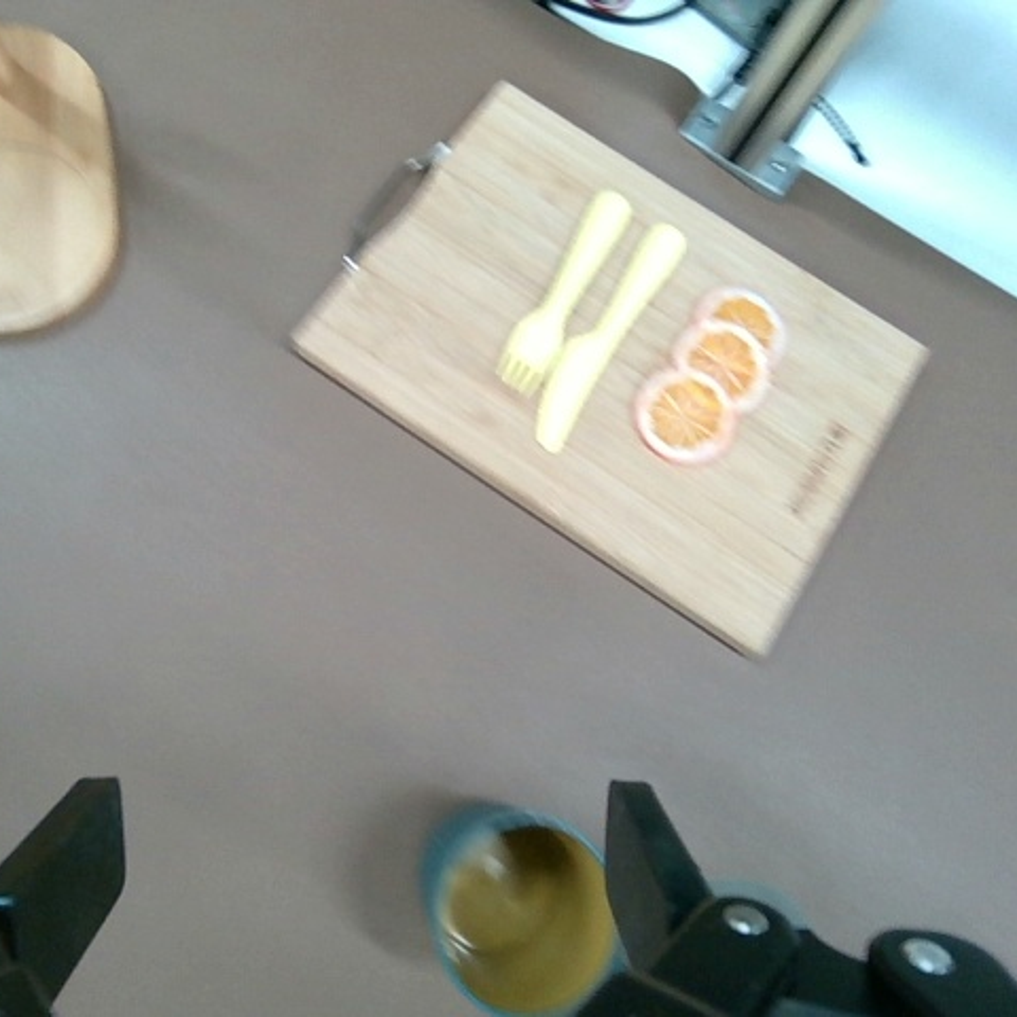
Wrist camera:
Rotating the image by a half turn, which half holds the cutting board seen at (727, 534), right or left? Left
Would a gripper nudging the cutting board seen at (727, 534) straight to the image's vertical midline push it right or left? Left
